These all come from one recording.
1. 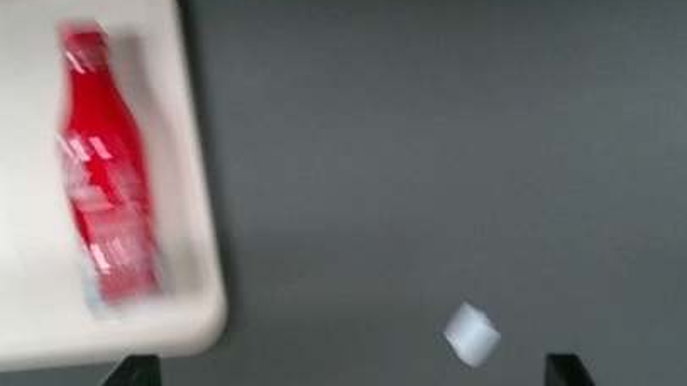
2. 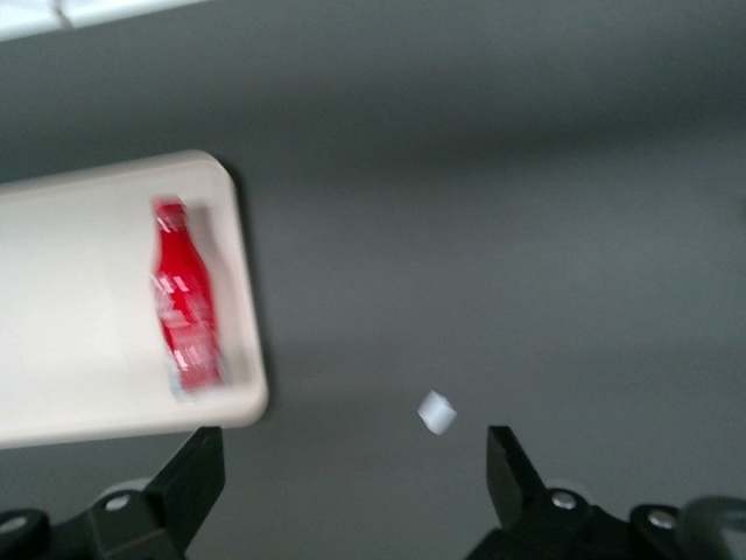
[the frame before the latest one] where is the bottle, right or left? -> Left.
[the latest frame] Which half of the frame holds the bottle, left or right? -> Left.
